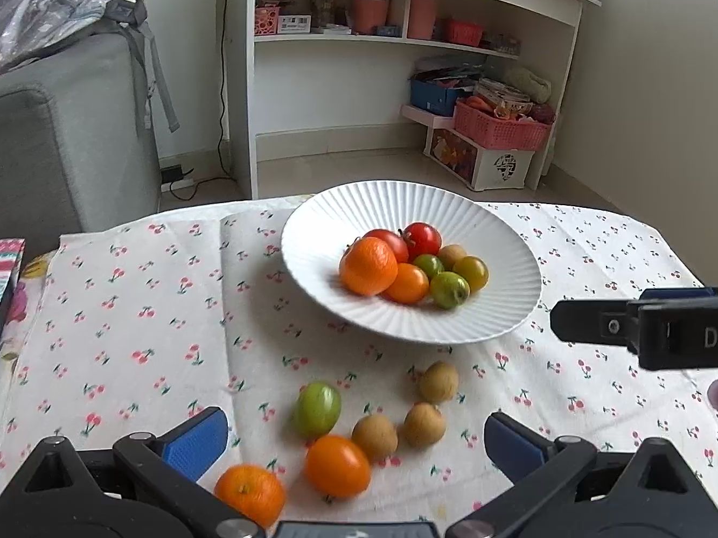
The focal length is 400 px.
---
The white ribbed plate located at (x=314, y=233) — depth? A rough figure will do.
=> 13 inches
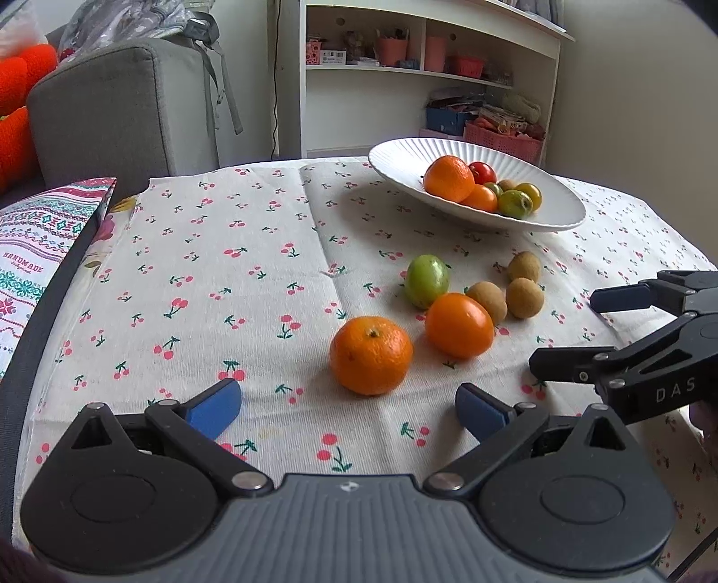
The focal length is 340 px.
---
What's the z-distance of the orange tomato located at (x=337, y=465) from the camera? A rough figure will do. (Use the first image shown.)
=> 8 inches
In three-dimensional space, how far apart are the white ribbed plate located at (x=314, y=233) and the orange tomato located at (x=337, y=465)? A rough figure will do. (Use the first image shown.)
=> 8 inches
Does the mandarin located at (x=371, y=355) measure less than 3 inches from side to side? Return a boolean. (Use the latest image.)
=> true
